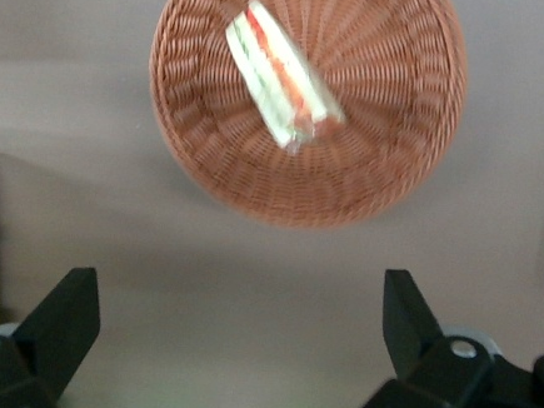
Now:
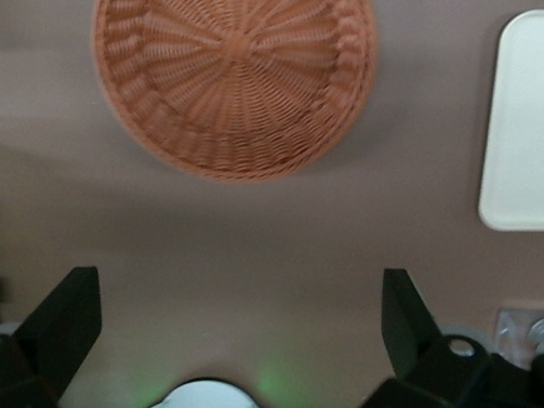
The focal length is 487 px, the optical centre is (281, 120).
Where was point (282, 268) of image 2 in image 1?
[325, 324]
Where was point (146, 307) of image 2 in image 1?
[169, 355]
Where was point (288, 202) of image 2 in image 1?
[340, 251]
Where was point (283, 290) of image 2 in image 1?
[323, 349]
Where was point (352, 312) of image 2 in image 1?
hidden
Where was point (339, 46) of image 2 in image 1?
[419, 86]
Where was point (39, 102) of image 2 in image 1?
[78, 119]
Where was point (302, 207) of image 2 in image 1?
[355, 258]
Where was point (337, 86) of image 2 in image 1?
[412, 130]
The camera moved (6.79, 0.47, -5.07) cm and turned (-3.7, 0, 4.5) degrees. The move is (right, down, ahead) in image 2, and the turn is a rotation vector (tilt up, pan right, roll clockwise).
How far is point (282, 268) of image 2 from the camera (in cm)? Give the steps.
In image 1: (325, 324)
Lens distortion: small
Without the rotation = (325, 324) rotated by (3.7, 0, -4.5) degrees = (338, 284)
Disparity in x = 338 - 282 = 56 px
Pixels from centre = 338 - 281 = 57 px
Depth = (focal length · move right - pixels from centre · move ahead) / disparity = (487 · 6.79 - 57 · (-5.07)) / 56 = (3306.73 - (-288.99)) / 56 = 3595.72 / 56 = 64.2 cm
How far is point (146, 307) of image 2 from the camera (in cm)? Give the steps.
In image 1: (169, 355)
Lens distortion: small
Without the rotation = (169, 355) rotated by (3.7, 0, -4.5) degrees = (189, 325)
Disparity in x = 189 - 146 = 43 px
Pixels from centre = 189 - 281 = -92 px
Depth = (focal length · move right - pixels from centre · move ahead) / disparity = (487 · 6.79 - (-92) · (-5.07)) / 43 = (3306.73 - 466.44) / 43 = 2840.29 / 43 = 66.1 cm
